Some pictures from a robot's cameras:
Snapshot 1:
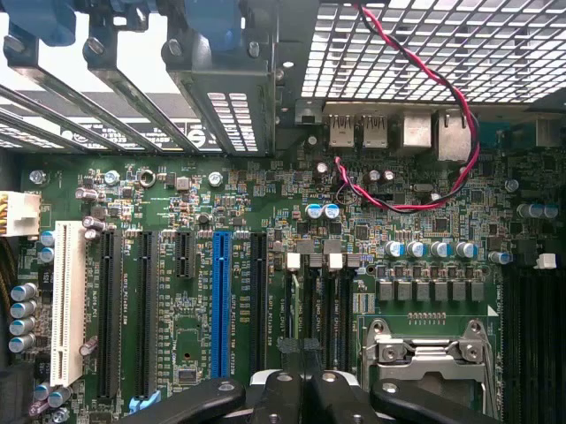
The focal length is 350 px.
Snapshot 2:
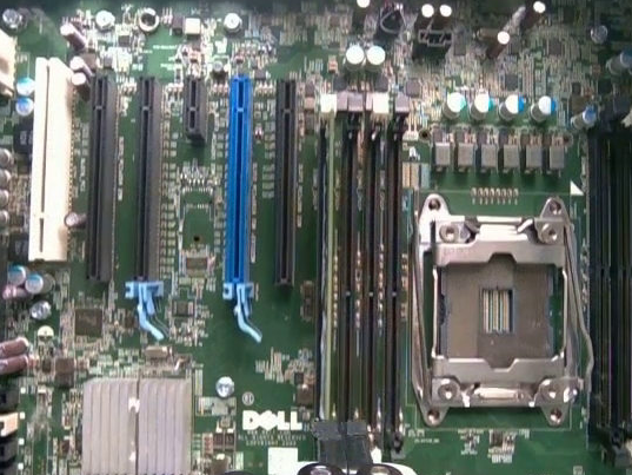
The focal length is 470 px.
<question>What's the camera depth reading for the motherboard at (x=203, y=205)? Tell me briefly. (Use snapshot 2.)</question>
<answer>Roughly 21.3 cm.</answer>
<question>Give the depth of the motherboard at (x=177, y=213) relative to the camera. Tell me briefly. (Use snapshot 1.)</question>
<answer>19.9 cm.</answer>
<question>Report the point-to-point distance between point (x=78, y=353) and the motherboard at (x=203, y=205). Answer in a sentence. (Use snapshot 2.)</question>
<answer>It's about 8.7 cm.</answer>
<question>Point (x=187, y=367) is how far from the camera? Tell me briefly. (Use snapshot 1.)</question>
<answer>Roughly 19.6 cm.</answer>
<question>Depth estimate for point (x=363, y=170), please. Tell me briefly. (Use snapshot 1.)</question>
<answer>Close to 20.1 cm.</answer>
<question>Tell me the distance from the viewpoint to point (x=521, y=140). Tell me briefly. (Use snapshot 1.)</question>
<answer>Approximately 19.2 cm.</answer>
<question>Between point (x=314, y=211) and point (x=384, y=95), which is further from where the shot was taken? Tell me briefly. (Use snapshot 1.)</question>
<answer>Farther: point (x=314, y=211)</answer>
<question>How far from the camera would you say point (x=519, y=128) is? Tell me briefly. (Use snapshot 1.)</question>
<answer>Looks like 19.2 cm.</answer>
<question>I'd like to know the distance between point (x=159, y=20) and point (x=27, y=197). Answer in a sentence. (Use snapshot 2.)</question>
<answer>It comes to 10.2 cm.</answer>
